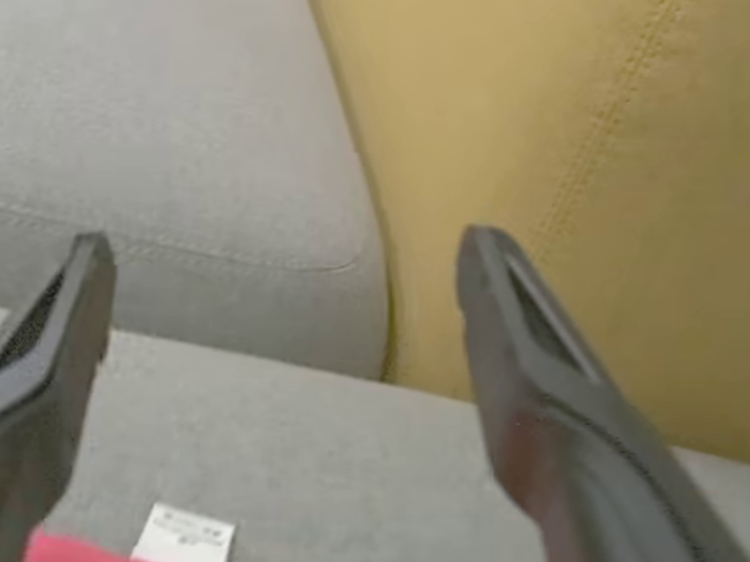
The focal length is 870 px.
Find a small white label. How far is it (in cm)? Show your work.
Location: (187, 541)
Endpoints: (143, 530), (228, 559)
Size in the image = √((228 − 143)² + (559 − 530)²) = 90 px
Real size ≈ 2.6 cm
Distance = focal length × real size ÷ size in the image = 870 × 2.6 ÷ 90 = 25.1 cm
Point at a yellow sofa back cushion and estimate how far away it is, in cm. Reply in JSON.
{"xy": [691, 60], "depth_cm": 40.1}
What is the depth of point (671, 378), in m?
0.469
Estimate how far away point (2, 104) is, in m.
0.511
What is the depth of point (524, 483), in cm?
8.4
